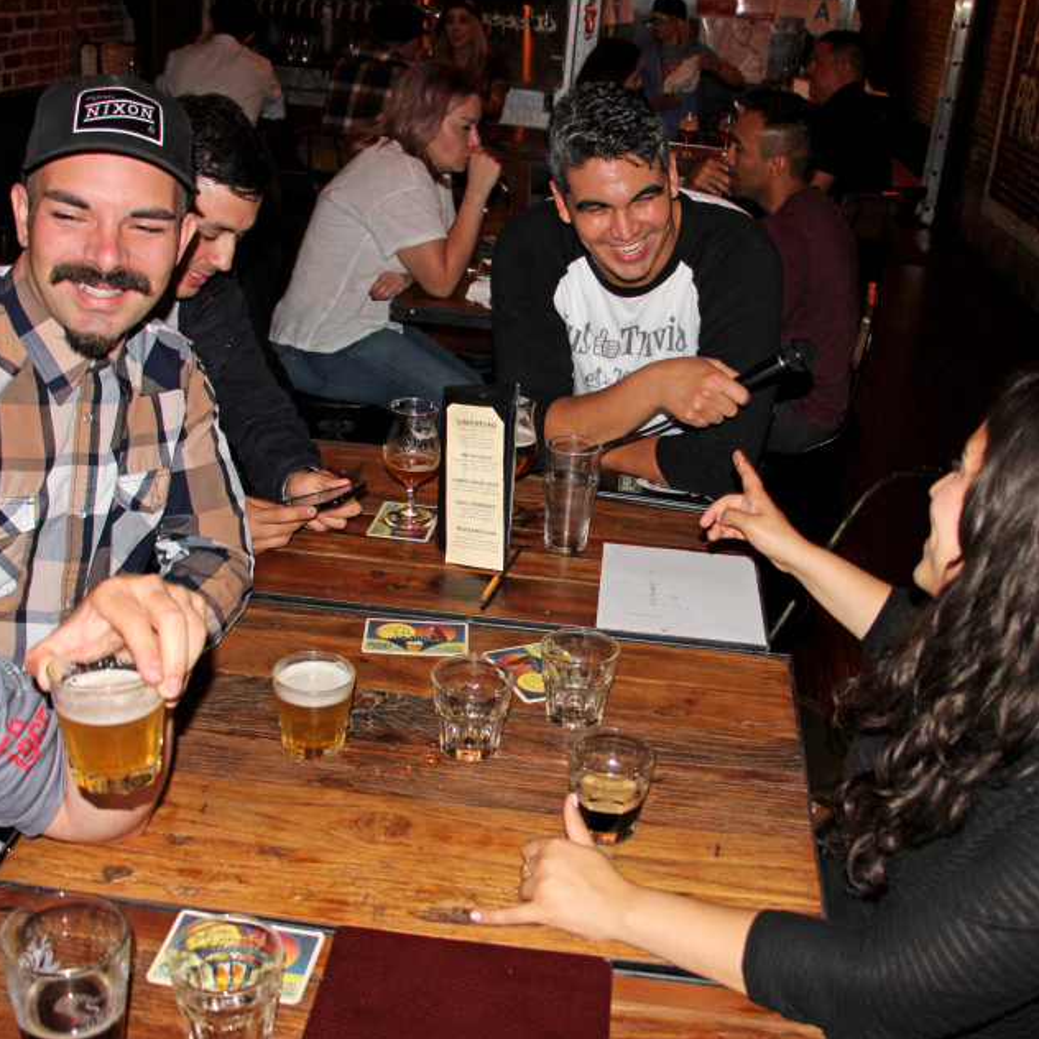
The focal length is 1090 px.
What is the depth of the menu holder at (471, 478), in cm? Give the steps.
Opposite edges: (479, 385), (472, 568)
Physical size ≈ 31.9 cm
Size in pixels = √((479 − 472)² + (568 − 385)²) = 183 px
Distance = focal length × physical size / size in pixels = 1090 × 31.9 / 183 = 190.0 cm
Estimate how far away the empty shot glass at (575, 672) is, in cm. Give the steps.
Opposite edges: (580, 628), (580, 728)
Physical size ≈ 14.4 cm
Size in pixels = 728 − 628 = 100 px
Distance = focal length × physical size / size in pixels = 1090 × 14.4 / 100 = 157.0 cm
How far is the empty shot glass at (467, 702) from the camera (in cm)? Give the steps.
Opposite edges: (471, 656), (471, 761)
Physical size ≈ 14.4 cm
Size in pixels = 761 − 656 = 105 px
Distance = focal length × physical size / size in pixels = 1090 × 14.4 / 105 = 149.5 cm
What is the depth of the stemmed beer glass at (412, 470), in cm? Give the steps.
Opposite edges: (411, 396), (411, 534)
Physical size ≈ 27.1 cm
Size in pixels = 534 − 396 = 138 px
Distance = focal length × physical size / size in pixels = 1090 × 27.1 / 138 = 214.1 cm
